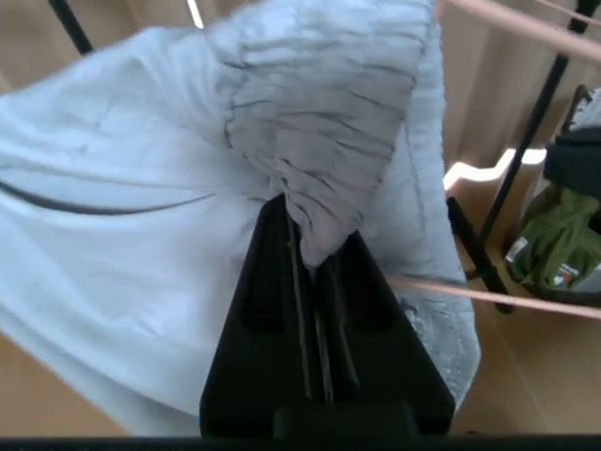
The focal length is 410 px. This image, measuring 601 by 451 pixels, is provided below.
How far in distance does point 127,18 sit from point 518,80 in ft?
3.274

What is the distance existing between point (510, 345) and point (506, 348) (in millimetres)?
15

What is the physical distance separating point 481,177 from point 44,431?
1586mm

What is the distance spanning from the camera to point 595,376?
1067mm

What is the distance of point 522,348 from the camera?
3.694ft

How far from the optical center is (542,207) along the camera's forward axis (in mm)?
846

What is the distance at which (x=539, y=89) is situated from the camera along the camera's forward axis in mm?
1190

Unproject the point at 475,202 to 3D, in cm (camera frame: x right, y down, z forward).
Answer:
(57.2, -7.6, 138.4)

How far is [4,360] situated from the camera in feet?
4.256

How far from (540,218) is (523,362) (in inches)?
18.59

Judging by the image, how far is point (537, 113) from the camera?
86.3 cm

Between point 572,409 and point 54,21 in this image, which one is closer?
point 54,21

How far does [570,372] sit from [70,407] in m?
1.395

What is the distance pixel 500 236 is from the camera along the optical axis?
1.286m

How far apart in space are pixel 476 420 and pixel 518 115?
86.3 cm

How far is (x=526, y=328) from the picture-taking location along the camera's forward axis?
3.781 feet

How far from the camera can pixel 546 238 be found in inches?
33.37

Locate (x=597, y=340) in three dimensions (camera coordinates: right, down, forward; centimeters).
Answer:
(77.8, 30.1, 112.3)

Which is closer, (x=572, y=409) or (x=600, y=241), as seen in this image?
(x=600, y=241)

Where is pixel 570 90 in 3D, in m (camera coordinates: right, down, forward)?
(0.750, -0.376, 1.189)
